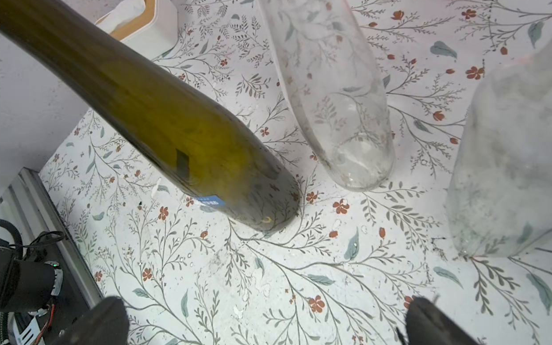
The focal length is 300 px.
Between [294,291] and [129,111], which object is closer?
[129,111]

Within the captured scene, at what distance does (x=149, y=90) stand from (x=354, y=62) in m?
0.13

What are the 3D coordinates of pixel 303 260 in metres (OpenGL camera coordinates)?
(0.029, -0.087, -0.335)

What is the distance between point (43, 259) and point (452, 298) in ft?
1.90

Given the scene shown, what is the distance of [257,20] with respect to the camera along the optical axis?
1.656 ft

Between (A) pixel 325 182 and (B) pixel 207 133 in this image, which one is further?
(A) pixel 325 182

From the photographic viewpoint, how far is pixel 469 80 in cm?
32.9

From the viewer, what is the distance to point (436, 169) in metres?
0.31

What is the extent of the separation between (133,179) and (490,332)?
48.2 centimetres

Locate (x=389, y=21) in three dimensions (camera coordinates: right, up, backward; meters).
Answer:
(0.155, 0.195, -0.398)

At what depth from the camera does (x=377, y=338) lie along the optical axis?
0.937ft

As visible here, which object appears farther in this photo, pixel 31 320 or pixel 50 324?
pixel 31 320

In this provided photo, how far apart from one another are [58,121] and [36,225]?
22.5 centimetres

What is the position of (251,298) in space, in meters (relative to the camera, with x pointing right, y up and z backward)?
(-0.028, -0.129, -0.343)

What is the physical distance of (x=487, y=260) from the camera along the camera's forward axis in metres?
0.27

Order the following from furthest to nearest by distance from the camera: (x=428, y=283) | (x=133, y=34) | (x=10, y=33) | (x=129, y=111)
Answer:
(x=133, y=34)
(x=428, y=283)
(x=129, y=111)
(x=10, y=33)

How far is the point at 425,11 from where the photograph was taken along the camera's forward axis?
1.248 ft

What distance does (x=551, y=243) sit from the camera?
0.852ft

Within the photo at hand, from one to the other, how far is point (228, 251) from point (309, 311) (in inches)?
4.60

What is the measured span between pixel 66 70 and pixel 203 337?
299 millimetres

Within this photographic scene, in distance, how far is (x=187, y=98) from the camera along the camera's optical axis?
0.20m

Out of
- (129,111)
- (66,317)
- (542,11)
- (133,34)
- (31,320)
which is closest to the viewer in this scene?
(129,111)

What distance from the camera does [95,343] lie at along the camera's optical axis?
8.3 centimetres
